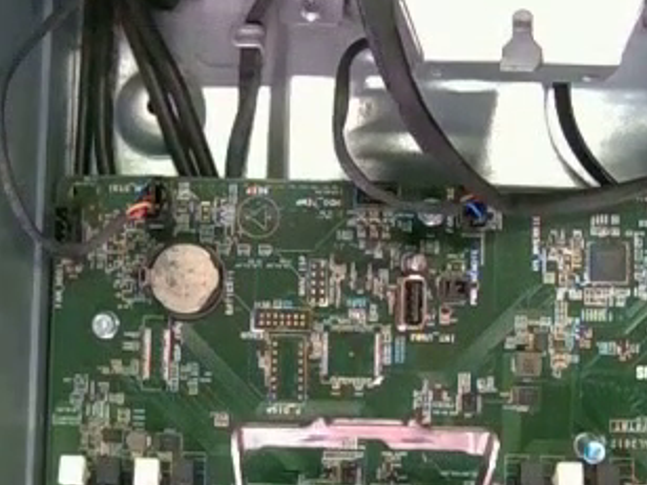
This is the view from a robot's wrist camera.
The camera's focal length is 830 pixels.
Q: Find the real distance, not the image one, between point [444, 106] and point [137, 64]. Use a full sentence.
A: A straight line from point [444, 106] to point [137, 64] would be 9.6 centimetres long.
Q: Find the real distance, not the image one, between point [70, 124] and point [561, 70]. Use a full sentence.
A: A straight line from point [70, 124] to point [561, 70] would be 15.5 centimetres long.
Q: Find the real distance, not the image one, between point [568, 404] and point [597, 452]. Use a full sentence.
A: A straight line from point [568, 404] to point [597, 452] would be 1.6 centimetres long.
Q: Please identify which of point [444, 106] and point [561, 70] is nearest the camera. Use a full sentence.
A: Of the two, point [444, 106] and point [561, 70], the one nearest the camera is point [561, 70].
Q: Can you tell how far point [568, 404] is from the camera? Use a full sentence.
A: The camera's distance to point [568, 404] comes out to 23.9 centimetres.
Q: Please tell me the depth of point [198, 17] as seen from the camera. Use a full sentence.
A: The estimated depth of point [198, 17] from the camera is 27.1 centimetres.
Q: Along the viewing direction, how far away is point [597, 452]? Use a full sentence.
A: Measured from the camera, point [597, 452] is 22.9 centimetres away.
